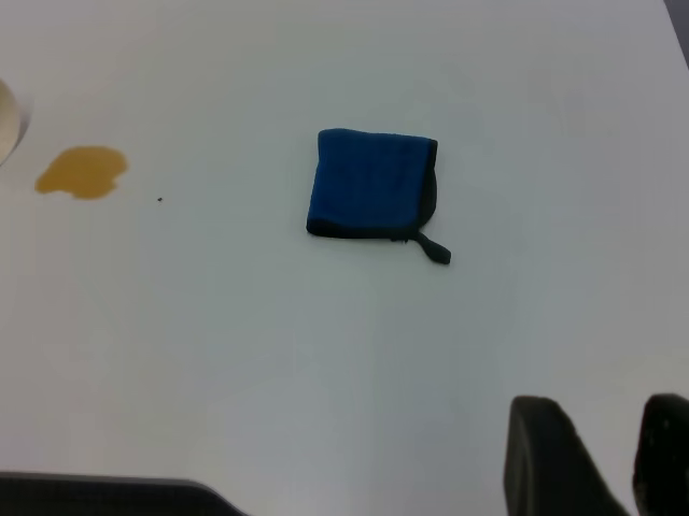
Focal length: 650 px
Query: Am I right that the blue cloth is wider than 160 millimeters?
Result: no
